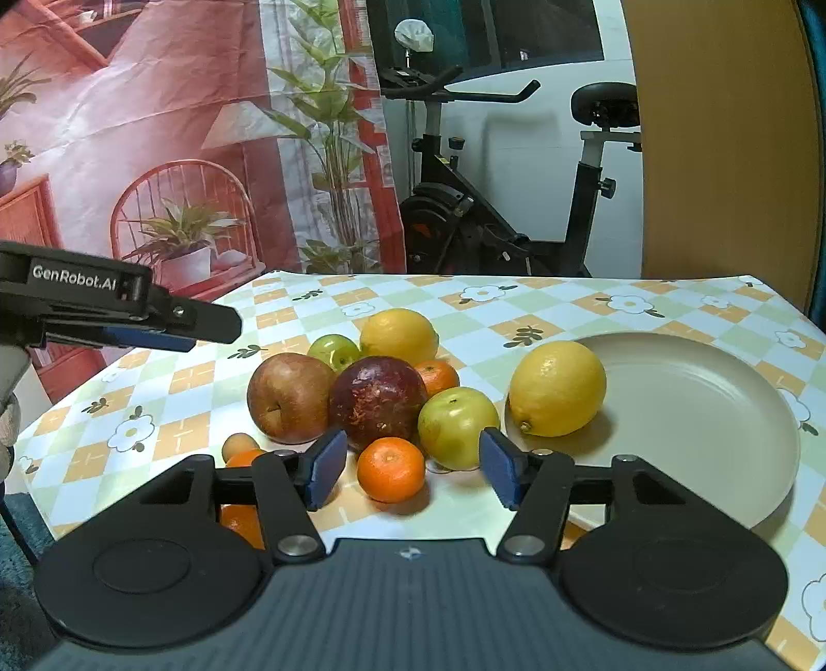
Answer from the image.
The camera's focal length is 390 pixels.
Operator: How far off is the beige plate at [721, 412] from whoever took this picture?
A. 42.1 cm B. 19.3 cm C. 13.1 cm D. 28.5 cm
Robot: B.
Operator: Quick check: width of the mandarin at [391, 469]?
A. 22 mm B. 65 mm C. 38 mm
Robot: C.
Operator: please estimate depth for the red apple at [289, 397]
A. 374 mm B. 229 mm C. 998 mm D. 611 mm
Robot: B.
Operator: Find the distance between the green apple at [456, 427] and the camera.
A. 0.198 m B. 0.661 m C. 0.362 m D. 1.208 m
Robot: A.
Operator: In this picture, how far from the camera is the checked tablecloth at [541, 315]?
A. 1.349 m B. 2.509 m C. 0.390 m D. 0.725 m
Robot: C.
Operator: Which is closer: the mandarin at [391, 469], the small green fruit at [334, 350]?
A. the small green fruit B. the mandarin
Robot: B.
